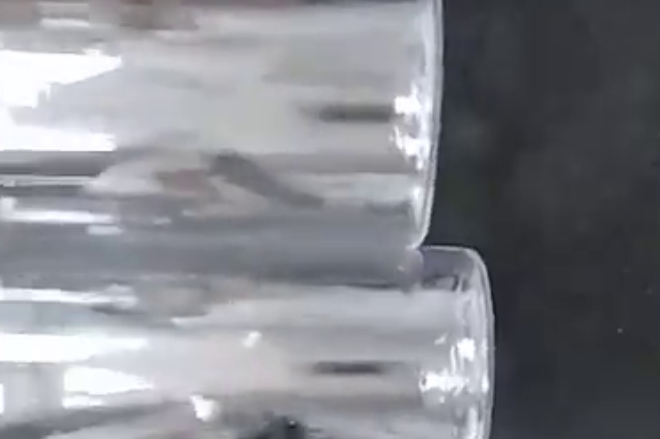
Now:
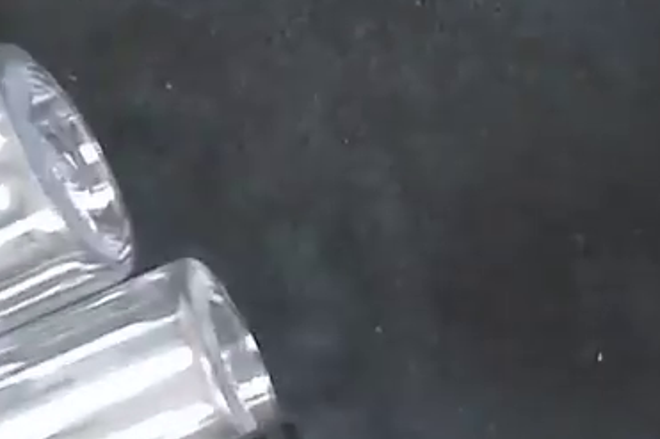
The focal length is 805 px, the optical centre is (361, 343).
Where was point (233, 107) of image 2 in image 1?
[561, 60]
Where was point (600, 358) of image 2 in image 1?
out of view
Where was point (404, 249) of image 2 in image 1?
out of view
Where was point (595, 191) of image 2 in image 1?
out of view
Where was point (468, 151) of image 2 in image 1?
out of view
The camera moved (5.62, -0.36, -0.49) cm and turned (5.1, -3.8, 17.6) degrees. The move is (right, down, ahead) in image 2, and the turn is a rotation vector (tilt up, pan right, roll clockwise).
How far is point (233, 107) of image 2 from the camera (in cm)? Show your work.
Same point in image 1: (561, 60)
Lens distortion: small
With the camera's turn undone = (561, 60) rotated by (-5.1, 3.8, -17.6) degrees = (527, 80)
Shift in x = 527 - 233 = 294 px
Pixels from centre = 527 - 361 = 166 px
Depth = (focal length × move right - pixels from centre × move ahead) / shift = (805 × 5.62 - 166 × (-0.49)) / 294 = (4524.1 - (-81.34)) / 294 = 4605.44 / 294 = 15.7 cm
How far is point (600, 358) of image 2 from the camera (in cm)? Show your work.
Same point in image 1: out of view, so can't triangulate
Depth by eye ≈ 16.3 cm
